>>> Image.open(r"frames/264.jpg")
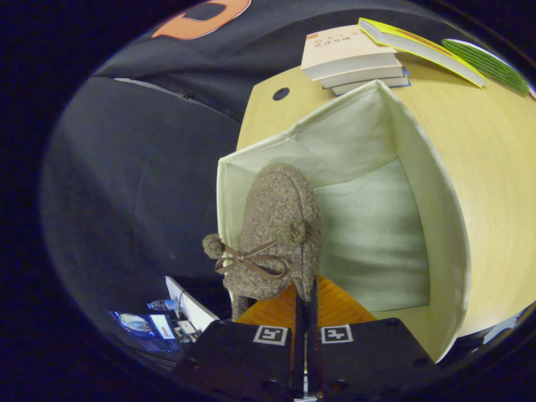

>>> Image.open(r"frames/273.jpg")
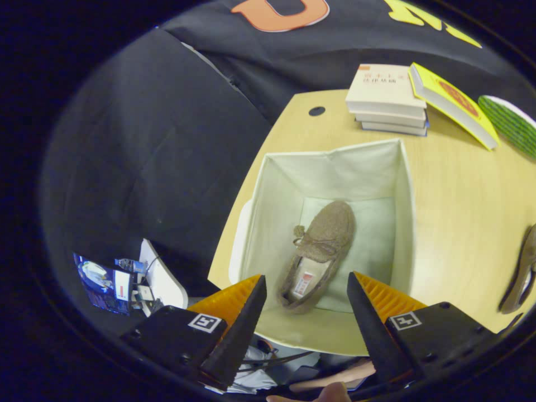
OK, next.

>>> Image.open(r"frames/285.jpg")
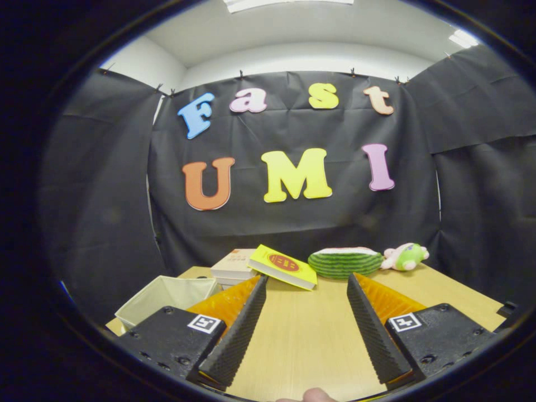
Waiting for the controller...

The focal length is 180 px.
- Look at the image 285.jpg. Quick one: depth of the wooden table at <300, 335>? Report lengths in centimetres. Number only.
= 31.5
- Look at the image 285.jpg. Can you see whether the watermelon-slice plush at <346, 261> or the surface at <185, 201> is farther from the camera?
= surface at <185, 201>
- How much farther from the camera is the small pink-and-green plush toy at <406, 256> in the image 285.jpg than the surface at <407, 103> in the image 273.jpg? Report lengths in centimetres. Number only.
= 28.8
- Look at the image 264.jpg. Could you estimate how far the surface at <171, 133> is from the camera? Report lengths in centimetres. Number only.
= 65.3
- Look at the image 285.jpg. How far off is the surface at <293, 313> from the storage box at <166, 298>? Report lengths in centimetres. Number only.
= 37.8
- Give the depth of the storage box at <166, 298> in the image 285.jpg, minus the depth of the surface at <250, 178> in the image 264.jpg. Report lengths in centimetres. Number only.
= 17.3
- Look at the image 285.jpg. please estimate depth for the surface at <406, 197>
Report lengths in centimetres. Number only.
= 78.4
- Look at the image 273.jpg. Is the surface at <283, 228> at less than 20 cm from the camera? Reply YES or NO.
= NO.
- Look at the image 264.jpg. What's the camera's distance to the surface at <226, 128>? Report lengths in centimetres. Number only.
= 79.2
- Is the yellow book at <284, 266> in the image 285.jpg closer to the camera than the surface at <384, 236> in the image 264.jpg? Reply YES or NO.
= NO.
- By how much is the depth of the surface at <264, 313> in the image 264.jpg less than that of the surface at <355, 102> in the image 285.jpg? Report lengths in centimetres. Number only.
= 75.8
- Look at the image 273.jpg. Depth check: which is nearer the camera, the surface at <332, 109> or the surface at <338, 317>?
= surface at <338, 317>
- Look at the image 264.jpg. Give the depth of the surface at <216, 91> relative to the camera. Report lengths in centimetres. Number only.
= 57.5
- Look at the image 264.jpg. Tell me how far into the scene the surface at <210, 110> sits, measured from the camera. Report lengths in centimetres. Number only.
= 71.8
